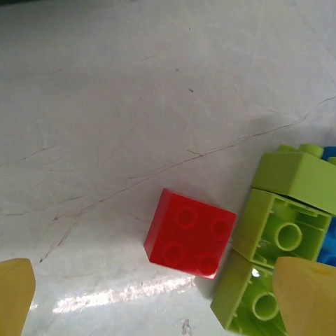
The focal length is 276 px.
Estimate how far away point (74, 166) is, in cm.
12.9
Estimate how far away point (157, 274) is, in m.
0.138
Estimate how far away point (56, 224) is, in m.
0.129
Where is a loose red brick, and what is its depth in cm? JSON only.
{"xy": [189, 233], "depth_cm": 11.9}
